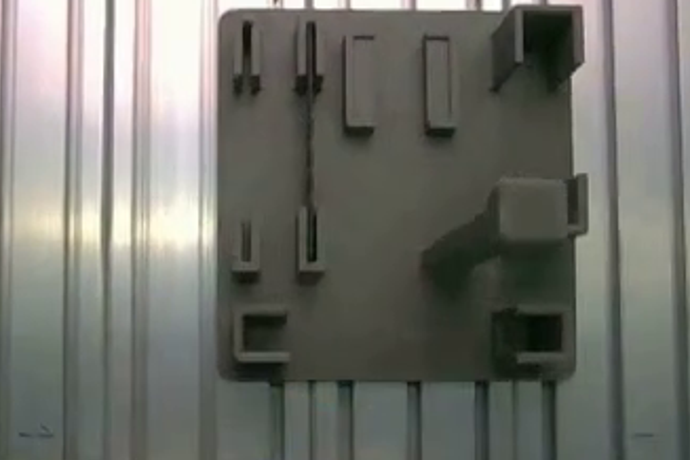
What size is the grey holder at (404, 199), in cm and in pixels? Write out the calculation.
Real span ≈ 21.4 cm
Opposite edges: (401, 13), (401, 378)
Span in the image = 378 − 13 = 365 px
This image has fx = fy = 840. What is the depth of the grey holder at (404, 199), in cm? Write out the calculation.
Depth = focal length × real span / span in the image = 840 × 21.4 / 365 = 49.2 cm
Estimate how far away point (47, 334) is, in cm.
48.7
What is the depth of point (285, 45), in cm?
48.8
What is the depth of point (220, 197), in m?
0.48
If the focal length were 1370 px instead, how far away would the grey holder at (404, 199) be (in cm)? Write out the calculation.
Depth = focal length × real span / span in the image = 1370 × 21.4 / 365 = 80.3 cm
